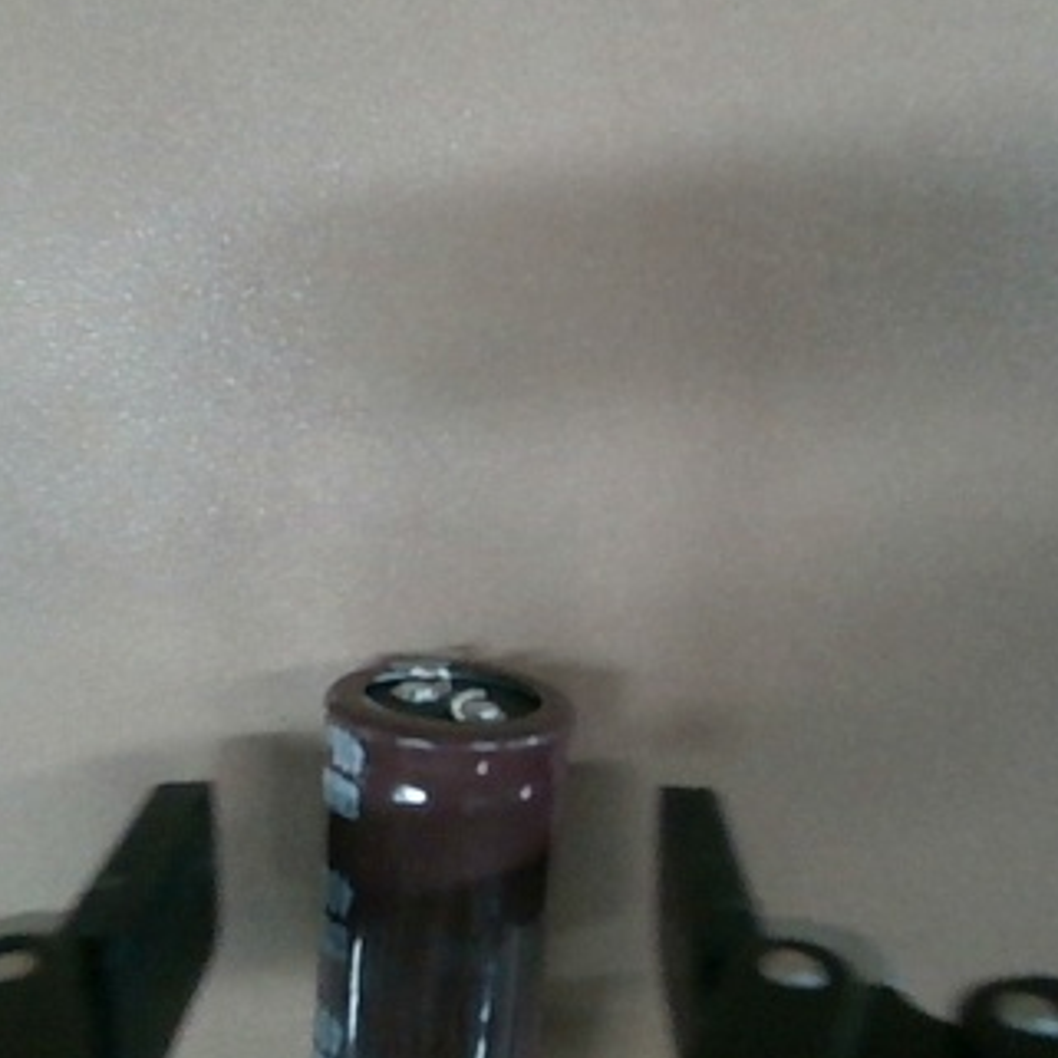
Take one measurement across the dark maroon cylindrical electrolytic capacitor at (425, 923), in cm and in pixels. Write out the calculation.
Actual size: about 2.5 cm
Edges: (327, 917), (537, 931)
Size in pixels = sqrt((537 - 327)^2 + (931 - 917)^2) = 210 px
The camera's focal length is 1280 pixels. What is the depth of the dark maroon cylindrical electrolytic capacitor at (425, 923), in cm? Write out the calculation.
Distance from the camera = focal length * actual size / size in pixels = 1280 * 2.5 / 210 = 15.2 cm
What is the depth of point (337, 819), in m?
0.149
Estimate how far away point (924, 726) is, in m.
0.165
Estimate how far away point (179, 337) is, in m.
0.167
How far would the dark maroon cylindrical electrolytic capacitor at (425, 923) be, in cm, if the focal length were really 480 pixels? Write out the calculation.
Distance from the camera = focal length * actual size / size in pixels = 480 * 2.5 / 210 = 5.7 cm
